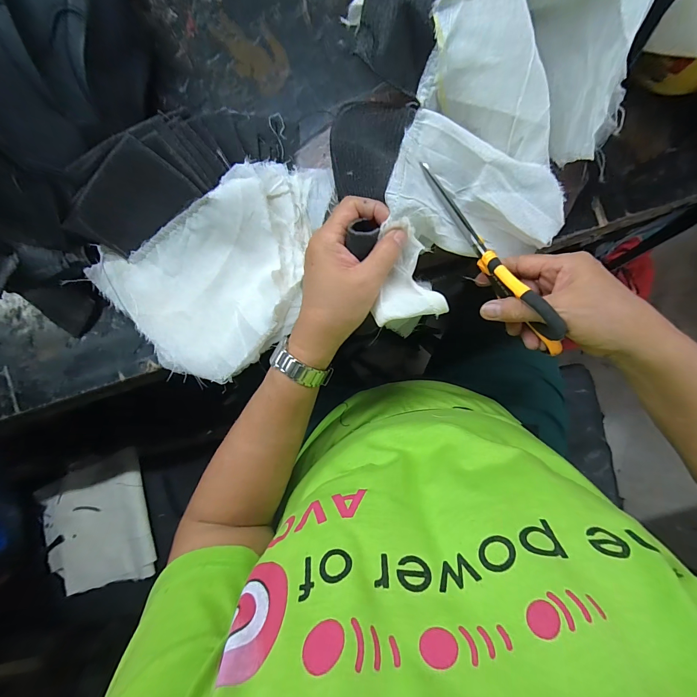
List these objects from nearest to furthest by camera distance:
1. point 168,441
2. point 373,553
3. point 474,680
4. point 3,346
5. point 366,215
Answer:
point 474,680 < point 373,553 < point 366,215 < point 3,346 < point 168,441

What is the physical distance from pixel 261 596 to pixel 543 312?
27.5 centimetres

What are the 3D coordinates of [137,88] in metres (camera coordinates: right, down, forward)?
(-0.217, -0.267, 0.340)

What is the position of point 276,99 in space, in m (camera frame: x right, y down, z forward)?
(-0.077, -0.264, 0.351)

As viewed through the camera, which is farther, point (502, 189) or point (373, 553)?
point (502, 189)

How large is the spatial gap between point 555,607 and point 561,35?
1.244 feet

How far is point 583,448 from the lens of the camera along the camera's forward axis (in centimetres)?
53.8

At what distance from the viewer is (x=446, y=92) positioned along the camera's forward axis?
271 mm

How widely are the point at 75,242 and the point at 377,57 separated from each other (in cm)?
31.9

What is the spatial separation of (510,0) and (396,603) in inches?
15.78

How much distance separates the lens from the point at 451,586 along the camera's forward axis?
0.19 metres

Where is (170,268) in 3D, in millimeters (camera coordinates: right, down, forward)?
(-185, -83, 344)

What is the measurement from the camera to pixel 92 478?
0.65m

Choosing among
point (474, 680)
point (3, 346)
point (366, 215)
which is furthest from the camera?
point (3, 346)

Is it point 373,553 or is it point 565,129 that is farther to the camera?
point 565,129

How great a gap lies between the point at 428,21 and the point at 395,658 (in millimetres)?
406

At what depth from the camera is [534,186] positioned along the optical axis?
0.28 m

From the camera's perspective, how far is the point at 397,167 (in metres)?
0.27

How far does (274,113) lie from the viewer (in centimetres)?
34.6

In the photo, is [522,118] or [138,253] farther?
[138,253]

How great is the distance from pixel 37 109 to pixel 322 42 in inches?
10.80

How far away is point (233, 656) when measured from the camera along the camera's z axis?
0.554 feet

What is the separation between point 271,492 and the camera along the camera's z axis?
0.995ft
